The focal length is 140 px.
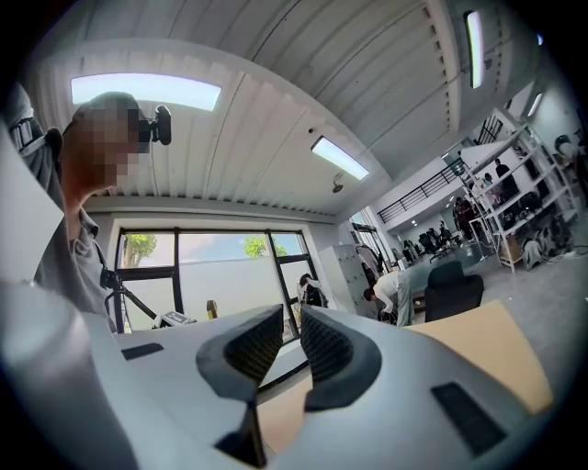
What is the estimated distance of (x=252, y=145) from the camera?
57.65 inches

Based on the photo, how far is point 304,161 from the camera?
6.307 ft

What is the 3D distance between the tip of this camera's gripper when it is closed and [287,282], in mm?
2714

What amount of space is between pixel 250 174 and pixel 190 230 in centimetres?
136.3

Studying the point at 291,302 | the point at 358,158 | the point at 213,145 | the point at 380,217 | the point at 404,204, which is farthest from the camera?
the point at 380,217

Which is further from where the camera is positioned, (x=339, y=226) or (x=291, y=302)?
(x=339, y=226)

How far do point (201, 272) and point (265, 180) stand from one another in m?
1.75

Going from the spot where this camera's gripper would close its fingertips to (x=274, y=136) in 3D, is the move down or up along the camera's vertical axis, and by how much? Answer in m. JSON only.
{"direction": "up", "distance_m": 1.236}

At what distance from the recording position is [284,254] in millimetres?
2979

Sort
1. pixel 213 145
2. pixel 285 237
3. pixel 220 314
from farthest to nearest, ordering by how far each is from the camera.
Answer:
pixel 285 237, pixel 220 314, pixel 213 145

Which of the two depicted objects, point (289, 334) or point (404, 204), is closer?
point (289, 334)

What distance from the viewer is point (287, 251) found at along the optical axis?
10.057 feet

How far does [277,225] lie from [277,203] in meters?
0.47

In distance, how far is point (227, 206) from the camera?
85.55 inches

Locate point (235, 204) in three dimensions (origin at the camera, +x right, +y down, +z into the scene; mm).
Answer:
(-1015, -550, 2279)

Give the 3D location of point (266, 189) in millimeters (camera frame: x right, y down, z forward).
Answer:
(-463, -791, 2279)

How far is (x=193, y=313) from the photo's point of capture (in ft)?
5.07

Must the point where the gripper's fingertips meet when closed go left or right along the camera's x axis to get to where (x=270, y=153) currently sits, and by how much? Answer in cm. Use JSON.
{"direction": "left", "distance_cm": 30.0}

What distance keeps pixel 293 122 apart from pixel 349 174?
1586 mm

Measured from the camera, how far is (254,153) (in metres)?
1.58

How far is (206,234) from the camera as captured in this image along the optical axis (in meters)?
2.17

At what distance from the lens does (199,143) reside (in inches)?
47.09

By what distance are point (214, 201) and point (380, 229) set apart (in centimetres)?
602.0

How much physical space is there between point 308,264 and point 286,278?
27.88 inches

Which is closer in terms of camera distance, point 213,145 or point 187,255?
point 213,145

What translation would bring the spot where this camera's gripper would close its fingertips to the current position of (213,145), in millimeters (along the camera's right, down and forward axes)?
(-906, -1081, 1179)

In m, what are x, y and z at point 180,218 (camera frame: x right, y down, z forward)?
(-1.688, -0.252, 1.724)
